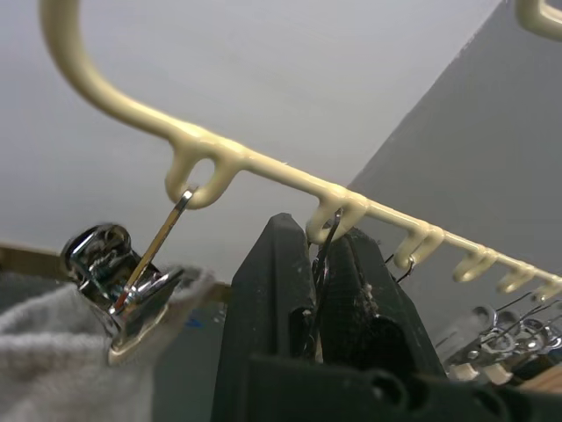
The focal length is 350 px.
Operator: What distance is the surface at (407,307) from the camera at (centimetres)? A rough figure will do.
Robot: I'd say 7 cm.
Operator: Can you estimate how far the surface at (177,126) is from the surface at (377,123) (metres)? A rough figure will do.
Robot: About 0.85 m apart.
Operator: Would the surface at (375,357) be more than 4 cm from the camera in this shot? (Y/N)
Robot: Y
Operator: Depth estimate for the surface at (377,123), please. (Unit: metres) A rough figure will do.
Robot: About 0.86 m from the camera.
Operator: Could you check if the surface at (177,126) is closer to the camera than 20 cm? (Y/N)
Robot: Y
